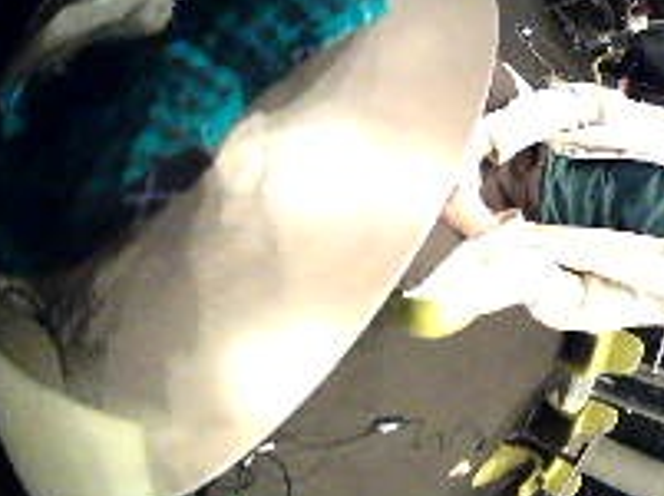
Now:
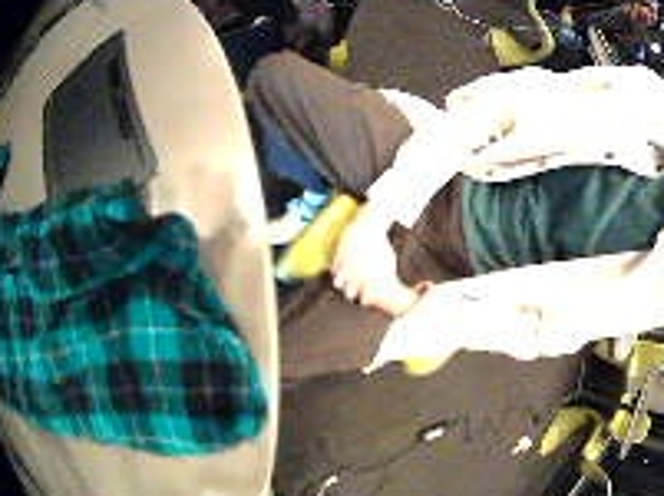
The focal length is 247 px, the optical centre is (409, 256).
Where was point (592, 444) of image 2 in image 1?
[528, 486]
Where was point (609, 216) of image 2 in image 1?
[662, 207]
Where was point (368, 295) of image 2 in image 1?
[452, 206]
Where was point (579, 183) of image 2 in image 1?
[644, 176]
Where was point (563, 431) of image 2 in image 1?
[500, 466]
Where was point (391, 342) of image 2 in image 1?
[450, 265]
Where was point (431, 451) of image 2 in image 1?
[378, 446]
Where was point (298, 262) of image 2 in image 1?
hidden
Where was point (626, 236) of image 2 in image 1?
out of view
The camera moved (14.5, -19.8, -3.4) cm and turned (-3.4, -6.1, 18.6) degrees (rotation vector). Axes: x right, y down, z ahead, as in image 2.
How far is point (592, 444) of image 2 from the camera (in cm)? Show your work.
Match in image 1: (528, 486)
Lens distortion: too large to triangulate
Estimated depth ~ 149.4 cm
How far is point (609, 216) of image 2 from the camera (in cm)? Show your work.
Match in image 1: (662, 207)
Lens distortion: too large to triangulate
Estimated depth ~ 29.9 cm
